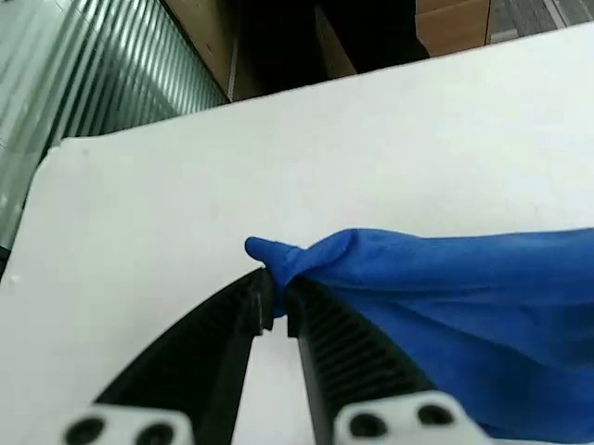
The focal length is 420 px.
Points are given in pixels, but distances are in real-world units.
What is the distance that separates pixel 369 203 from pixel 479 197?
10.6 centimetres

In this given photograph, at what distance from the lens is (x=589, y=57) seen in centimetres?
44.8

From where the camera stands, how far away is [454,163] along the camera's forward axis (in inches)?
17.12

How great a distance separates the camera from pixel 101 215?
0.551 m

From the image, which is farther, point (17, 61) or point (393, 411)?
point (17, 61)

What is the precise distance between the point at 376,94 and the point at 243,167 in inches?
7.28

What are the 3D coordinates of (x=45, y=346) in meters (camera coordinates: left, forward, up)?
(0.284, 0.475, -0.139)

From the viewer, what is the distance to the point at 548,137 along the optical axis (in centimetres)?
41.8

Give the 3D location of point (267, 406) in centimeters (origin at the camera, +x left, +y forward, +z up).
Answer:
(2.6, 37.1, -16.2)

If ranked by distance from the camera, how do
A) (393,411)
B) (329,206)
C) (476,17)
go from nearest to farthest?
(393,411) → (329,206) → (476,17)

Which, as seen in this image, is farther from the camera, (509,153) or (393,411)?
(509,153)

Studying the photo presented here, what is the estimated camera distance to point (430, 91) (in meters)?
0.489

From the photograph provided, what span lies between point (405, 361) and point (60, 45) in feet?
3.288

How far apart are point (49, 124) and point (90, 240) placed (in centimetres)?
39.3

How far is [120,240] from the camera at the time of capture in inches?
20.48

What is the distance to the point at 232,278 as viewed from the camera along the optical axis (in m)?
0.446

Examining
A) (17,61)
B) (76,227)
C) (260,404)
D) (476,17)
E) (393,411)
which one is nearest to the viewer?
(393,411)

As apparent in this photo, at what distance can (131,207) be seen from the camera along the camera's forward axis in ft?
1.778

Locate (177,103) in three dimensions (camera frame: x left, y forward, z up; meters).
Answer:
(0.363, 1.278, 0.364)

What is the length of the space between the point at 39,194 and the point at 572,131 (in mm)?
675

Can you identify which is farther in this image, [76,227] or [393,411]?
[76,227]

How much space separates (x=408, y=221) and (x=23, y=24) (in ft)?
2.642

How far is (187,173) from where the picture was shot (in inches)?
21.32
